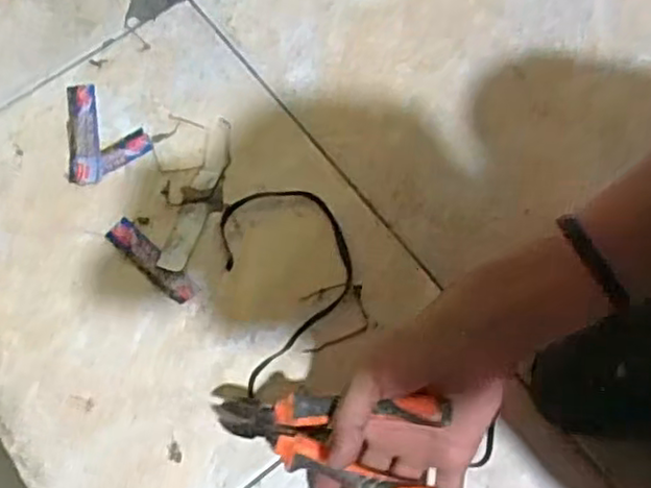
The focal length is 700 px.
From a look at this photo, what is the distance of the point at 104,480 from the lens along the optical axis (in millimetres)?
522

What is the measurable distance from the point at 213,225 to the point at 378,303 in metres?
0.154

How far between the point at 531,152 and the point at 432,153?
84 millimetres

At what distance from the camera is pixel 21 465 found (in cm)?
52.9

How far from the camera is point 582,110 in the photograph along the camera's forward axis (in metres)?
0.622

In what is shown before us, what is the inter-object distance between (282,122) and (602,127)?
0.917 ft

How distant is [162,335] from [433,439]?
0.234m

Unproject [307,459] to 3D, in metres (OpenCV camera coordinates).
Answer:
(-0.012, 0.141, 0.457)

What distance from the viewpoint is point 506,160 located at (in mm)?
596

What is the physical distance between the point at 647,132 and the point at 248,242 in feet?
1.160

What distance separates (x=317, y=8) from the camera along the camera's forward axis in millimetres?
663

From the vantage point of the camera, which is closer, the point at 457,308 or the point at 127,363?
the point at 457,308

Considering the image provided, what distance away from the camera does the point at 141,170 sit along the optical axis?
2.001 feet

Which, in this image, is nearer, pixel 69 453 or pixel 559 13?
pixel 69 453

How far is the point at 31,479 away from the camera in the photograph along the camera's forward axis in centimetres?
52.4

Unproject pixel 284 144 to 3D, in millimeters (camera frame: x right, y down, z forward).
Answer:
(-36, -88, 616)

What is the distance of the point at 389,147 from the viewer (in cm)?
61.1

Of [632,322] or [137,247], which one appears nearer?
[632,322]

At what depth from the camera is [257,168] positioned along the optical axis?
23.98 inches

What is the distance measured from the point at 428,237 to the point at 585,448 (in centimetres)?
20.3

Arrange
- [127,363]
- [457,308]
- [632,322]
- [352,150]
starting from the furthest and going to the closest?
[352,150] → [127,363] → [632,322] → [457,308]

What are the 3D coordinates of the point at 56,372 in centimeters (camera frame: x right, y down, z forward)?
(-21.3, 10.2, 55.6)

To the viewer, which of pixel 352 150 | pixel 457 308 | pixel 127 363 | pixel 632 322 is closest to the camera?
pixel 457 308
